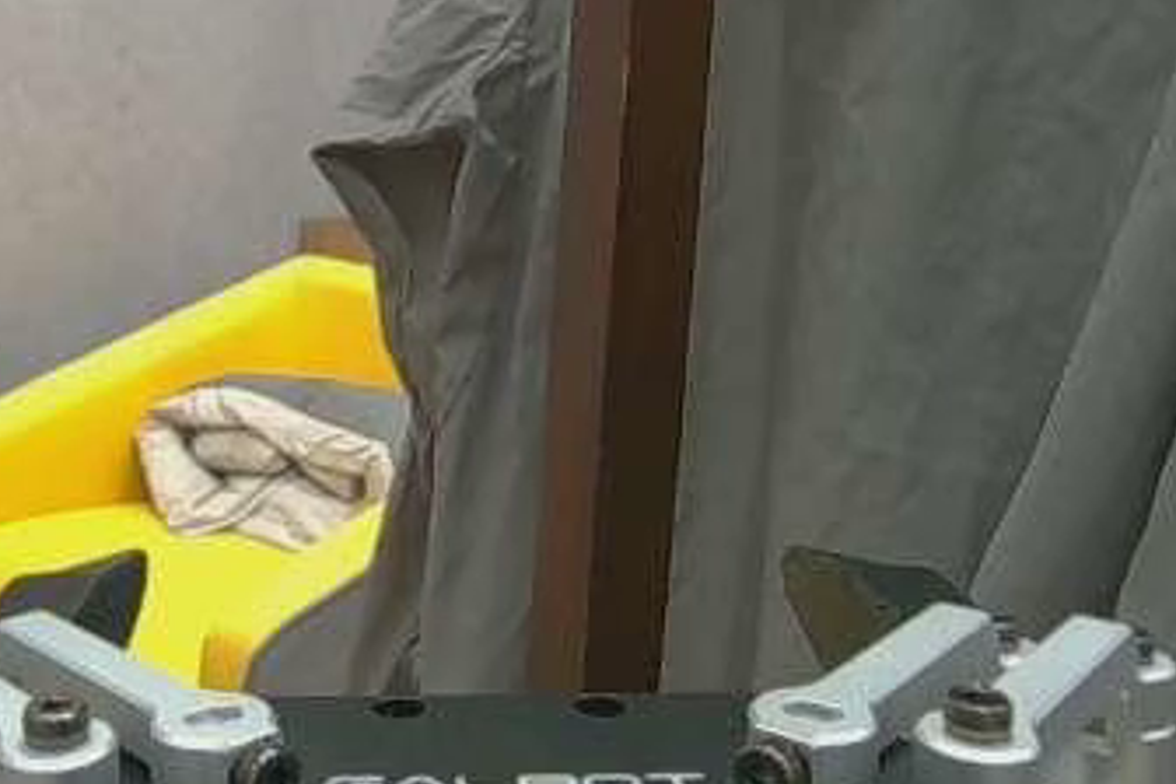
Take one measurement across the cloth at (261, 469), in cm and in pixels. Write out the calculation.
Physical size ≈ 19.7 cm
Edge pixels: (252, 536), (271, 400)
Size in the image = √((271 − 252)² + (536 − 400)²) = 137 px
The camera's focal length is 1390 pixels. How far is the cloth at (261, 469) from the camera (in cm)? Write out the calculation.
Distance = focal length × physical size ÷ size in the image = 1390 × 19.7 ÷ 137 = 199.9 cm
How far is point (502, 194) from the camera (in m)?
0.657
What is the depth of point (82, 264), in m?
2.245
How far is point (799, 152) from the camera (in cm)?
51.3
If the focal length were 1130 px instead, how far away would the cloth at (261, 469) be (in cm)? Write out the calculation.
Distance = focal length × physical size ÷ size in the image = 1130 × 19.7 ÷ 137 = 162.5 cm
